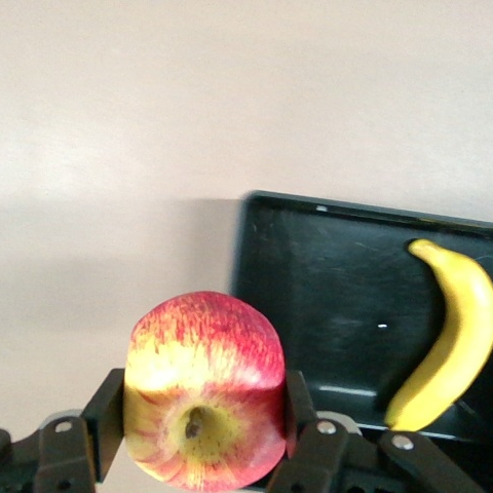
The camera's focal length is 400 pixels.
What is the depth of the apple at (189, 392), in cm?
14.1
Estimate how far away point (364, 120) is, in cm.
36.6
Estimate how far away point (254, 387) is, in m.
0.14
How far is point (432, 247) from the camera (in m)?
0.37
